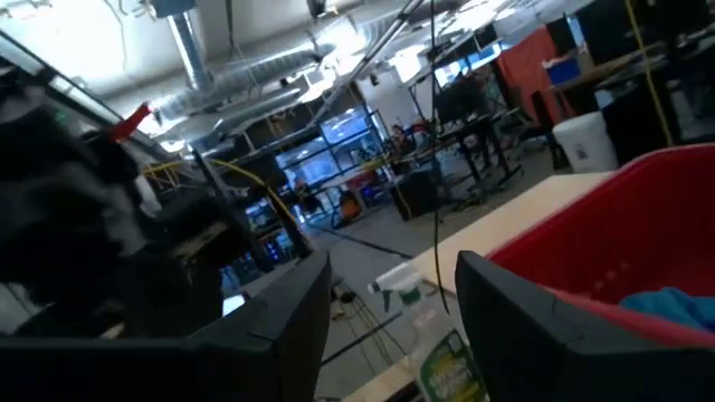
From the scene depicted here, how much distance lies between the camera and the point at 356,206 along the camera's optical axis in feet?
19.00

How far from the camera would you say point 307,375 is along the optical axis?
3.15 inches

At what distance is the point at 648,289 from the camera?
60.8cm

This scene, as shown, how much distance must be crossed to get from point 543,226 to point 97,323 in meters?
0.57

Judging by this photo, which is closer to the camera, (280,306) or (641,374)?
(641,374)

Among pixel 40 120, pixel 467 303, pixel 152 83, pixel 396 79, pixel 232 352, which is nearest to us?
pixel 232 352

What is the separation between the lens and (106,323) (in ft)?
0.76

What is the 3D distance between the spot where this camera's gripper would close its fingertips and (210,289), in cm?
19.6

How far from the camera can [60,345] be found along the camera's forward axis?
36 mm

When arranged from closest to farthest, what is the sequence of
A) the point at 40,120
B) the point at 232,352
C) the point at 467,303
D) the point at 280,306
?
the point at 232,352 < the point at 280,306 < the point at 467,303 < the point at 40,120

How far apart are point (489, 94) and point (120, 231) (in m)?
4.44

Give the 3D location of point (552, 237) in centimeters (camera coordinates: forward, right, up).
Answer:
(56.5, 30.3, -5.3)

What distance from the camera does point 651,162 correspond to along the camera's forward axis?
0.61 m

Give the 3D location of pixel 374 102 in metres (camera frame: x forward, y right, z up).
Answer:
(5.724, 0.252, 1.592)

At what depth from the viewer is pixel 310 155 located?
5875 millimetres

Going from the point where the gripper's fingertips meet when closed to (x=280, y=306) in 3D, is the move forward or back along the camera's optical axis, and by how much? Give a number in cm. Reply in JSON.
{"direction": "back", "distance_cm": 4.0}

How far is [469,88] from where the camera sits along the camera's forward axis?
4.19 m

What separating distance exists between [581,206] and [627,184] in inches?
4.02

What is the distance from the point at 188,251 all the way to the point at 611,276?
0.65 m

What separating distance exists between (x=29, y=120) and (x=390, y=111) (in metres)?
5.71

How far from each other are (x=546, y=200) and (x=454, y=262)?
0.42m

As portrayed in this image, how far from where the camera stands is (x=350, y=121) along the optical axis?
19.291 feet

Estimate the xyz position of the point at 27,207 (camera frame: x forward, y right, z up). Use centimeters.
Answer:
(20.1, -18.5, -0.2)

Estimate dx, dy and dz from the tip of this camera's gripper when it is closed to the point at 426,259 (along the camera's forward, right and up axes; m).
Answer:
(1.112, 0.216, -0.171)

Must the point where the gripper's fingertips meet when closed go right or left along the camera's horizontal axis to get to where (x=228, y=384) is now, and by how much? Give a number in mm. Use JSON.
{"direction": "left", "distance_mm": 26}

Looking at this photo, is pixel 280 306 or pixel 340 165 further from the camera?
pixel 340 165
